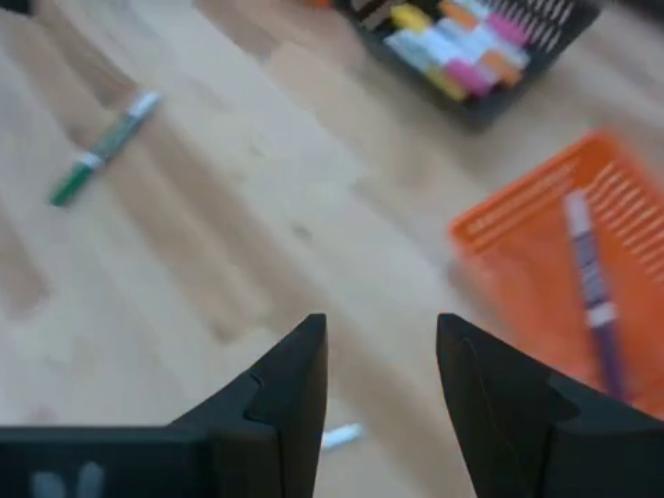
the point at (71,42) z-depth = 47 cm
the point at (302,375) z-depth = 7 cm
camera depth of the point at (257,213) = 36 cm
